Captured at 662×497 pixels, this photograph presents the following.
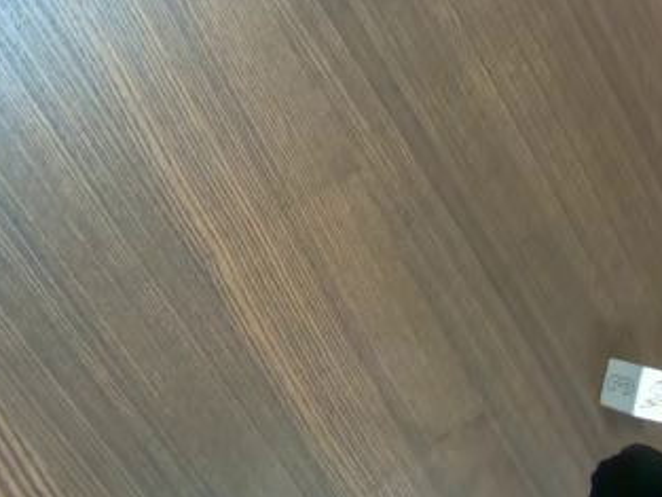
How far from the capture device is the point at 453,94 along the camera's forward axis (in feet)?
1.333

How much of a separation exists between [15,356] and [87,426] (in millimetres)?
50

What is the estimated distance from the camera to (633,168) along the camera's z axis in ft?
1.492

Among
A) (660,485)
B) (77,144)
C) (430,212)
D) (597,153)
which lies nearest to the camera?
(660,485)

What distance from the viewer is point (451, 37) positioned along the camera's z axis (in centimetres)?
40.5

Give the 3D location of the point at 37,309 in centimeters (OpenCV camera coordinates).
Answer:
(-14.4, 3.0, 32.6)

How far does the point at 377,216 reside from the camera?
0.391m

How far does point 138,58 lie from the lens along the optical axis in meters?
0.341

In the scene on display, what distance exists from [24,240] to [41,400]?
0.260 feet

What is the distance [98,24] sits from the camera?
0.333 m

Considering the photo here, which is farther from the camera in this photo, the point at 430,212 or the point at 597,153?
the point at 597,153

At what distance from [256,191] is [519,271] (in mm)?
171

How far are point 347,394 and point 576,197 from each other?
7.50 inches

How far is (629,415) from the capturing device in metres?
0.458

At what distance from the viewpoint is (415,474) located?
0.403 m

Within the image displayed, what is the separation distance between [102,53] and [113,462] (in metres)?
0.206

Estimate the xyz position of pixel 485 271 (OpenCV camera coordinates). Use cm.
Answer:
(9.1, 1.4, 41.7)

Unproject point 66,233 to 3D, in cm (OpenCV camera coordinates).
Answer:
(-13.0, -0.7, 33.0)

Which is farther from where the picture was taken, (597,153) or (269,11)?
(597,153)

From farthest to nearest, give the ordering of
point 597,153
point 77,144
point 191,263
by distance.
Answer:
point 597,153, point 191,263, point 77,144

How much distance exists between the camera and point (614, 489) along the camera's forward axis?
98 millimetres

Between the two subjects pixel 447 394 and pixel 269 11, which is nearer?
pixel 269 11

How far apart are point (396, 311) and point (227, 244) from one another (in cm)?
10.6
